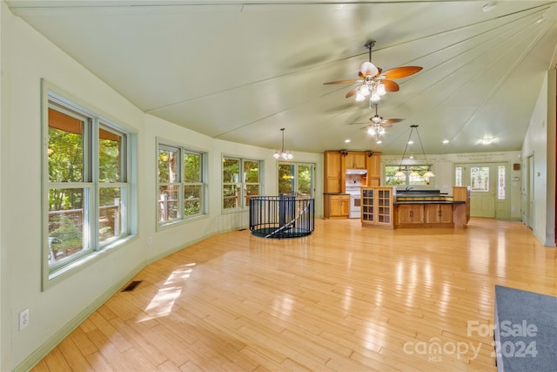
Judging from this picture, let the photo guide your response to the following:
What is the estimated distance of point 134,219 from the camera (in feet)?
12.1

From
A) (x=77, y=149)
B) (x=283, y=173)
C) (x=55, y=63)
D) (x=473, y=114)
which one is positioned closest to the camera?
(x=55, y=63)

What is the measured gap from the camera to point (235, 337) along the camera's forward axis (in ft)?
6.88

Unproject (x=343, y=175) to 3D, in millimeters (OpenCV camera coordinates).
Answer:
(2484, -400, 9430)

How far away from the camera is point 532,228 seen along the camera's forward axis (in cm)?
662

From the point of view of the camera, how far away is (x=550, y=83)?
4758mm

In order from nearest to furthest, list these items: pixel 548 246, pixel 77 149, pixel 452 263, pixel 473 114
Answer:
1. pixel 77 149
2. pixel 452 263
3. pixel 548 246
4. pixel 473 114

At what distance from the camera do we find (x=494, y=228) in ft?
22.9

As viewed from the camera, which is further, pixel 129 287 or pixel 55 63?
pixel 129 287

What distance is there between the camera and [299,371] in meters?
1.71

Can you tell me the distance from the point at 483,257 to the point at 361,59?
3.95 meters

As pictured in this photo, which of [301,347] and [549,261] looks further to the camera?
[549,261]

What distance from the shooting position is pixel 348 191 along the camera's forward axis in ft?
32.0

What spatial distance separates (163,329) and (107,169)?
215cm

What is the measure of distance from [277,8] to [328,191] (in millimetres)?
7634

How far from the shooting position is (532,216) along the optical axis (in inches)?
259

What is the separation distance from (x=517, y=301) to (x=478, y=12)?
3.15 meters

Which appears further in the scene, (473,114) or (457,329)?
(473,114)

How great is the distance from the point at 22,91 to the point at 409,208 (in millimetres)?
8004

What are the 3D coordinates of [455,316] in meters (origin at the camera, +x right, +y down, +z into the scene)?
(1.72, 1.27, 2.39)

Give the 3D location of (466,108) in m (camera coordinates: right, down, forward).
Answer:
(4.87, -2.01, 6.39)

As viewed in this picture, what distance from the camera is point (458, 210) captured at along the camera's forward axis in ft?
23.8

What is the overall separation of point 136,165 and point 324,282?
10.4 ft
